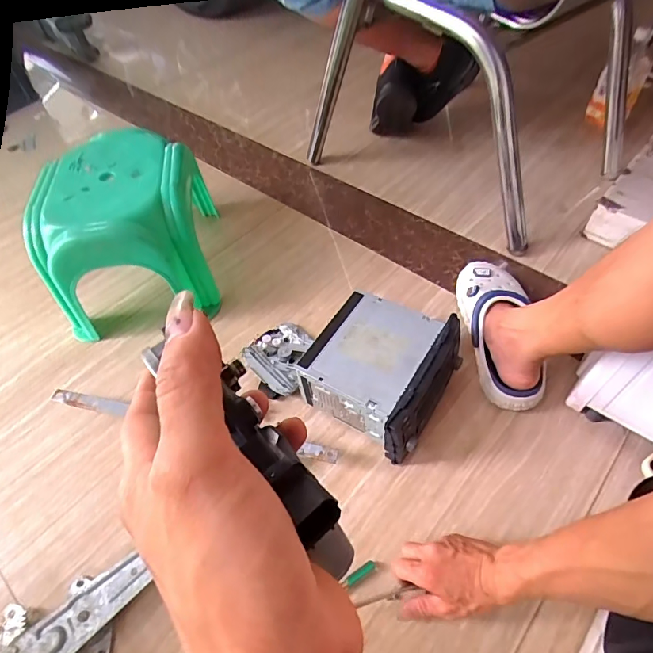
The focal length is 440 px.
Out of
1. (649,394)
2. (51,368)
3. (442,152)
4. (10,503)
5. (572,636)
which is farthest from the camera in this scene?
(442,152)

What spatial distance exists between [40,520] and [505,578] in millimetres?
621

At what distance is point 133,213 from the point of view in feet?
2.173

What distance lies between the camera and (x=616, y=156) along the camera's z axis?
1.106 meters

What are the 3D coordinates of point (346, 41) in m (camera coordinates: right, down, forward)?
(0.030, -0.421, 0.655)

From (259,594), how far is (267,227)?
0.885 m

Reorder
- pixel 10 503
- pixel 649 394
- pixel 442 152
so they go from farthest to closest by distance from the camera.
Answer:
pixel 442 152 → pixel 10 503 → pixel 649 394

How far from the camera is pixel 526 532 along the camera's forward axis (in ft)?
1.957

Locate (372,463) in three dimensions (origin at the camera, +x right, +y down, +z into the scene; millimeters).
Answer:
(69, 204, 660)

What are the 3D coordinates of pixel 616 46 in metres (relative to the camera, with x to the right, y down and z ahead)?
(0.836, -0.808, 1.279)

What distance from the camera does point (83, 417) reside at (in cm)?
70.7

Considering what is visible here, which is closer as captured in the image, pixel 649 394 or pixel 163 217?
pixel 649 394

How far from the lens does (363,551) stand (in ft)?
1.962

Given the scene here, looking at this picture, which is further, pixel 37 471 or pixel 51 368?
pixel 51 368

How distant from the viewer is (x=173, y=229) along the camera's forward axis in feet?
2.321

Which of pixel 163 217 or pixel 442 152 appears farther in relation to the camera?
pixel 442 152

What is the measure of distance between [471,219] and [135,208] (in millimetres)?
684

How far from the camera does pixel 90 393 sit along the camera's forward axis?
74.9cm

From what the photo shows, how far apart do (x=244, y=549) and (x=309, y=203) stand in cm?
92.2

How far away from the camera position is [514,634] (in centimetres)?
52.3

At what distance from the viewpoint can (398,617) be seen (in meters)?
0.538

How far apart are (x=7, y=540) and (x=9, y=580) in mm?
54

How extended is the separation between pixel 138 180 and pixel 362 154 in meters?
0.532
